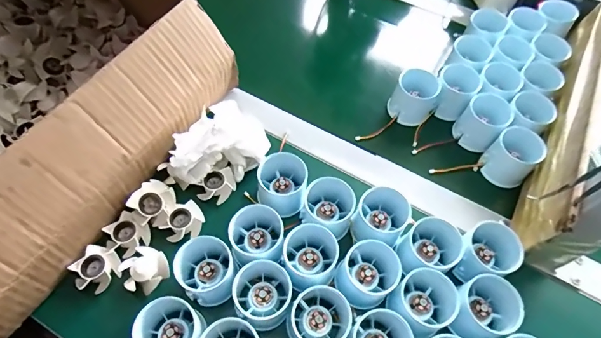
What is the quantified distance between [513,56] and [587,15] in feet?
0.498

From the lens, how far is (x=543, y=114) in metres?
0.486

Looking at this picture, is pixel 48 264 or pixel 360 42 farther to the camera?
pixel 360 42

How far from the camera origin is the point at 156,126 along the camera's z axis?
16.26 inches

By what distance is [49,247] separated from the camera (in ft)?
1.144

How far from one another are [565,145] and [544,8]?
28.7cm

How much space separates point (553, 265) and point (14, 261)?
0.514m

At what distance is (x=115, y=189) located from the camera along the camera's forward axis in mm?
393

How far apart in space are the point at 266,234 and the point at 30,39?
37.8cm

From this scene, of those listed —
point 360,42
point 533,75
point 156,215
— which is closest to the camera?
point 156,215

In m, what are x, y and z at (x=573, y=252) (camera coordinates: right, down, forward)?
(0.259, 0.079, 0.373)

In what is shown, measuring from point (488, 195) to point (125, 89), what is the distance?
0.433 metres

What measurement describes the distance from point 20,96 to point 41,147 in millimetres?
173

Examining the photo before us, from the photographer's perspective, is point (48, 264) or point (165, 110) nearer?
point (48, 264)

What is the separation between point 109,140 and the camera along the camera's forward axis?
1.227 ft

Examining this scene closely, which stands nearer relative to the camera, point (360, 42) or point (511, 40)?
point (511, 40)

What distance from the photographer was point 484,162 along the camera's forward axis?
1.574 feet

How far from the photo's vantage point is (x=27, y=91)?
46.0 cm

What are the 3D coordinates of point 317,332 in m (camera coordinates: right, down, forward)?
(0.016, 0.149, 0.358)

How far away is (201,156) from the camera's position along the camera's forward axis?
41.1 centimetres

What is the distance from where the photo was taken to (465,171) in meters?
0.490

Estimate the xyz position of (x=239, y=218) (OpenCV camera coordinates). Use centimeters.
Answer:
(-6.0, 4.9, 38.7)

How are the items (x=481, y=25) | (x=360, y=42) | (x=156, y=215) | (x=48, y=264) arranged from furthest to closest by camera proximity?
(x=360, y=42), (x=481, y=25), (x=156, y=215), (x=48, y=264)
